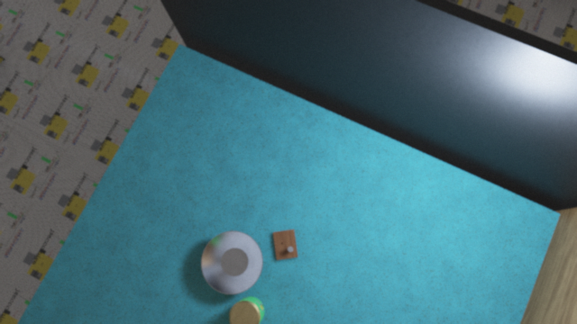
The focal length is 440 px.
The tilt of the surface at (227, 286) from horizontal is 46 deg.
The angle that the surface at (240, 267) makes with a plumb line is 89 deg.
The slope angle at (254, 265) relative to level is 46 deg.
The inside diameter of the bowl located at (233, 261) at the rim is 15.4 centimetres.
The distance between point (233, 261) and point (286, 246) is 14.5 centimetres.
